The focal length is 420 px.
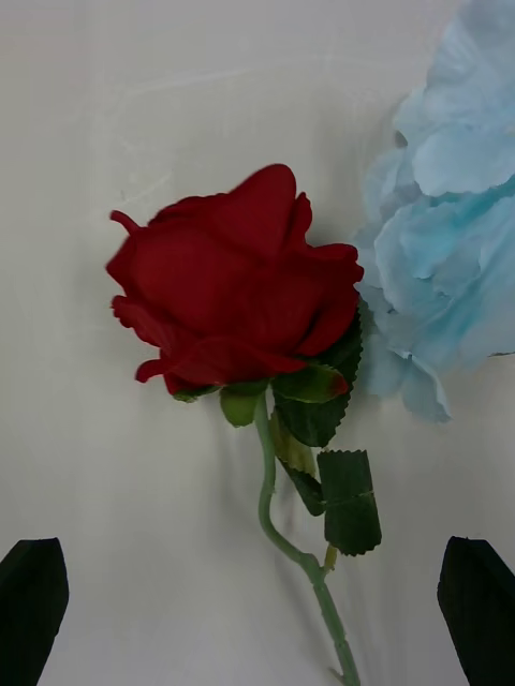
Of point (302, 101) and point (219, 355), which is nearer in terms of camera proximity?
point (219, 355)

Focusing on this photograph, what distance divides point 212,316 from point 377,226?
0.301 ft

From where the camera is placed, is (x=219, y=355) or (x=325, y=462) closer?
(x=219, y=355)

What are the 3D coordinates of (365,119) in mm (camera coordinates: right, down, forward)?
(45, -92, 171)

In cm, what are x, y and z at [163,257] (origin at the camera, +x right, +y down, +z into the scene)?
(-2.6, -2.4, 11.9)

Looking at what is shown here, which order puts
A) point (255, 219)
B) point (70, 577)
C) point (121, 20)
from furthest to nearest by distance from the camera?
point (70, 577) > point (121, 20) > point (255, 219)

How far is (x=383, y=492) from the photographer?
184mm

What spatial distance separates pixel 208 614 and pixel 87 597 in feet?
0.184

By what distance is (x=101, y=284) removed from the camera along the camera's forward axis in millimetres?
179

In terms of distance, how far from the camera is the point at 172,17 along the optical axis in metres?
0.169

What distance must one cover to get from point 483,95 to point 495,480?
162mm

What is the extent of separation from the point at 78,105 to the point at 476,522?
0.247 m

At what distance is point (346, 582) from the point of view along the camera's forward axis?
18.8cm

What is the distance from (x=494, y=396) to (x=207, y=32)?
0.632 ft

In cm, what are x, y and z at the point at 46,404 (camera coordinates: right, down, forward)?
(-9.1, 2.7, 18.3)

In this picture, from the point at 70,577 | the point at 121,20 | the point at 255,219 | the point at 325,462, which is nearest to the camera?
the point at 255,219

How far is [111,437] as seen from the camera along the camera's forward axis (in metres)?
0.184

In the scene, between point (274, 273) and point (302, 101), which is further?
point (302, 101)

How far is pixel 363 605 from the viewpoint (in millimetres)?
189

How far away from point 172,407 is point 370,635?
138 millimetres

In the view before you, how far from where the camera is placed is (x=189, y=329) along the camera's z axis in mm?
121

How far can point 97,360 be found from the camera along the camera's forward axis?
0.595ft

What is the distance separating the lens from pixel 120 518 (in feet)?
0.614
